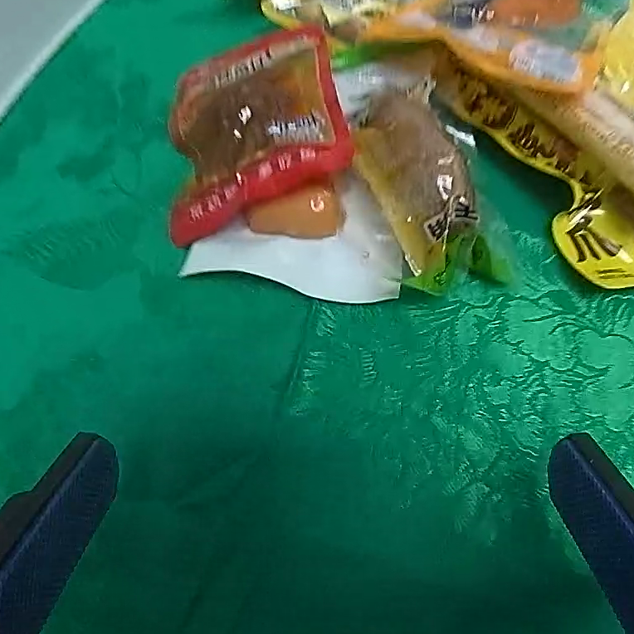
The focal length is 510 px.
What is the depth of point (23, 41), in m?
0.254
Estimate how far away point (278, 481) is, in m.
0.130
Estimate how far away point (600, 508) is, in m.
0.082
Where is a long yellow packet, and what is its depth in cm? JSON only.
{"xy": [611, 237], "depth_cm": 16.4}
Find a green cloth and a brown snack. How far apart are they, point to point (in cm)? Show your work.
Green cloth: pixel (334, 585), depth ~ 11.3 cm
Brown snack: pixel (311, 211), depth ~ 16.8 cm
Offset in the image plane ~ 10.1 cm
Depth offset = 16.8 - 11.3 = 5.5 cm
Distance = sqrt(offset in the image plane**2 + depth offset**2) = sqrt(10.1**2 + 5.5**2) = 11.5 cm
